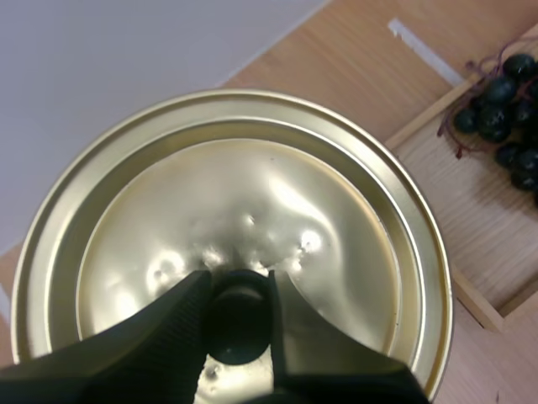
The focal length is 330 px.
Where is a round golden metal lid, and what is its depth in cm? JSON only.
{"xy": [223, 180], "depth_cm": 14.2}
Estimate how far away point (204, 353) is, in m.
0.114
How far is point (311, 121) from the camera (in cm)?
13.3
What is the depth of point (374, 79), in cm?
30.2
